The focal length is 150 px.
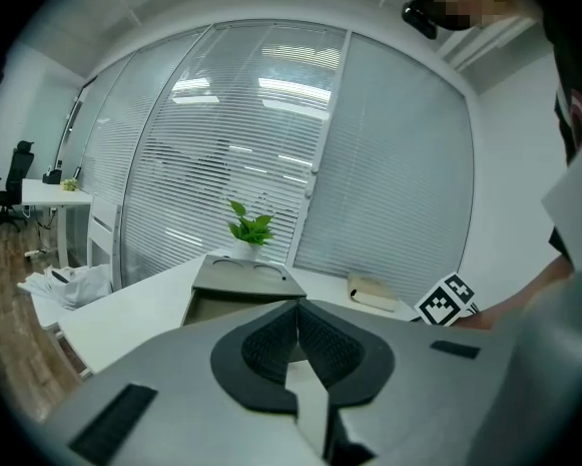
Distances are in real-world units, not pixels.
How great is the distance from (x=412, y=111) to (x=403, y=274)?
0.931m

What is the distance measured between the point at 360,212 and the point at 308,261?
32.3 cm

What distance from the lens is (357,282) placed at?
519 millimetres

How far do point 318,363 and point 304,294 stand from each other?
258mm

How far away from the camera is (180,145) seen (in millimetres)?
631

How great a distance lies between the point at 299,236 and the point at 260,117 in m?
0.590

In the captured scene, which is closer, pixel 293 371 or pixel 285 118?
pixel 293 371

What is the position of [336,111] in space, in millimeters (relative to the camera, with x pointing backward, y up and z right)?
(-599, 593, 215)

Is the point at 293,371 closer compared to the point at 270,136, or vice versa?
the point at 293,371

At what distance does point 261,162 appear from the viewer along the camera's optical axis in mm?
632

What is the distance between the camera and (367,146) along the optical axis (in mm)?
611

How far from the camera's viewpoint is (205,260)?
0.366 metres

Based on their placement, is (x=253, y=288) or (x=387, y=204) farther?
(x=387, y=204)

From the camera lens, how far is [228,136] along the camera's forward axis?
2.043ft

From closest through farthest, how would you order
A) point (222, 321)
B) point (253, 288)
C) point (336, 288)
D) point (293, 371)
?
point (222, 321) → point (293, 371) → point (253, 288) → point (336, 288)

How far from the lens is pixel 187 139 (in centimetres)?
62.7

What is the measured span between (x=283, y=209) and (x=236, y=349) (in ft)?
2.014

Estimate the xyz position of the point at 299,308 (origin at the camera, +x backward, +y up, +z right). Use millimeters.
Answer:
(-101, -54, 5)

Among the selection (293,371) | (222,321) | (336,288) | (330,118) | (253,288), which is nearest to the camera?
(222,321)

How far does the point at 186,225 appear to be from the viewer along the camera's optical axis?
67.2 cm

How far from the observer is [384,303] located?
41.6 cm

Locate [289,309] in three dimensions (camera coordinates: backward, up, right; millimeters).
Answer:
(-97, -52, -1)

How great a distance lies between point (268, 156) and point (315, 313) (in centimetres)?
67.7
